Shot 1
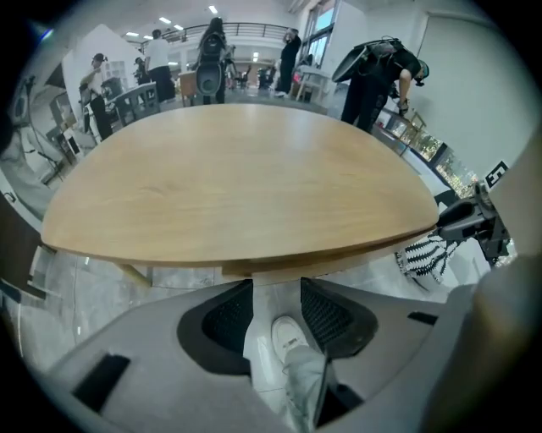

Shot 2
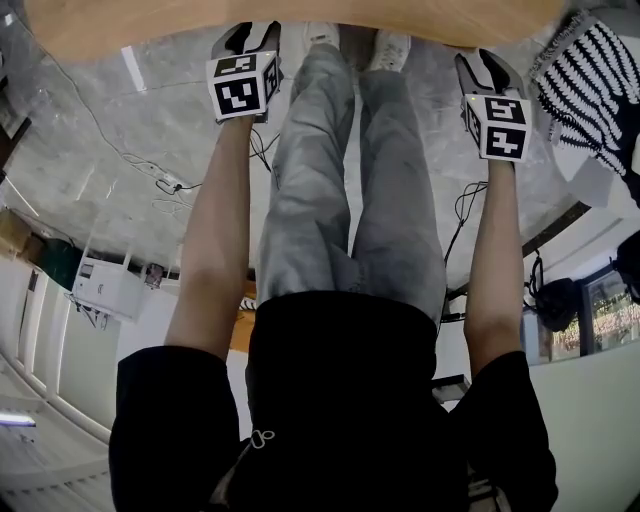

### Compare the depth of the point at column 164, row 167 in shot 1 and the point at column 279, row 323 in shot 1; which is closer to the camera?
the point at column 164, row 167 in shot 1

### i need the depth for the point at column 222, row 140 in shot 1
about 5.6 inches

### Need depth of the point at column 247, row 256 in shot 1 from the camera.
about 2.7 inches

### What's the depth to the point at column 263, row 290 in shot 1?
about 17.1 inches

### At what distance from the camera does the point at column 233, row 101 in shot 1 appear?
about 66.2 inches

